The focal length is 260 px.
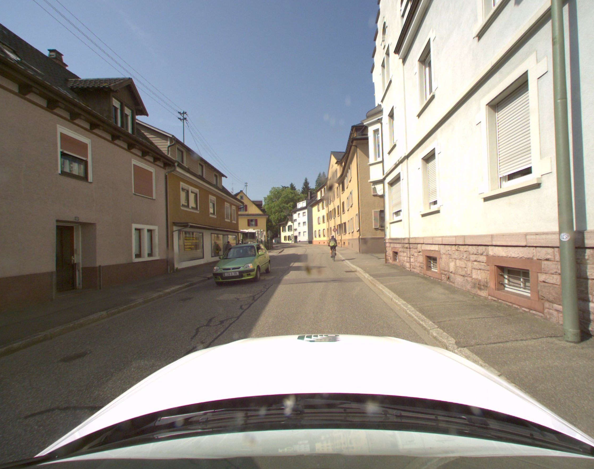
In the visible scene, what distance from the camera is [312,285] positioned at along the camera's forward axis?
8.31 metres

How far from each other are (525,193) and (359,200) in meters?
18.2

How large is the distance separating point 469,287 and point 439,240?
1.66 metres

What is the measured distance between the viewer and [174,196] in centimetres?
1399

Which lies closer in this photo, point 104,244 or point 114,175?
point 104,244

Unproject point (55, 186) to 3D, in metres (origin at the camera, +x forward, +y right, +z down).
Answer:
(7.68, -6.69, -1.31)

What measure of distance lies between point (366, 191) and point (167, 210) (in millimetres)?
15422

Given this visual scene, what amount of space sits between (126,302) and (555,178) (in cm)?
942

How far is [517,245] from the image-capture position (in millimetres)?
4111

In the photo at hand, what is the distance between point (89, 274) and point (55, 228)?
77.7 inches

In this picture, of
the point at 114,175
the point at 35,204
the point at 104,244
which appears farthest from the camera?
the point at 114,175

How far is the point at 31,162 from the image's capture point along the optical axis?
23.2ft

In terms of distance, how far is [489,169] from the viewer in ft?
16.0

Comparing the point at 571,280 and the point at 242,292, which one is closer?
the point at 571,280

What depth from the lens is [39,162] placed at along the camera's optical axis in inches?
287

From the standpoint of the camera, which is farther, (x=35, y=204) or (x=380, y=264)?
(x=380, y=264)

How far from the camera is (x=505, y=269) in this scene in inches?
184

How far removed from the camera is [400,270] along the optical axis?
9867mm

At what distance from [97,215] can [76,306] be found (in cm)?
345

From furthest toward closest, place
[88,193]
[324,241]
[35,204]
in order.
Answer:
[324,241] > [88,193] > [35,204]

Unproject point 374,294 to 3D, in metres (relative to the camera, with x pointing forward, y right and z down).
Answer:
(6.73, 2.09, 1.58)

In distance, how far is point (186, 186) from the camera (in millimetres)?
15351

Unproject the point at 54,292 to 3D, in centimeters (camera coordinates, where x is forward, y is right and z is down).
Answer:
(749, -659, 156)
